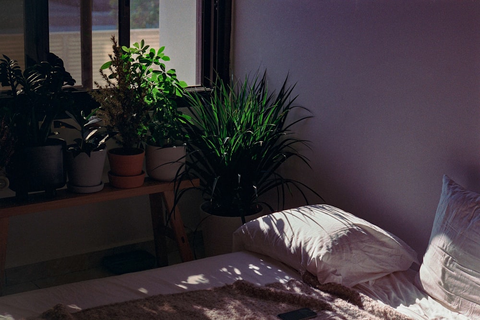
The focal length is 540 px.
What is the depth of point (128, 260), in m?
3.10
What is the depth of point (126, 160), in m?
2.70
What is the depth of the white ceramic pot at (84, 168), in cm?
259.0
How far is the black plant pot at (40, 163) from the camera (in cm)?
241.6
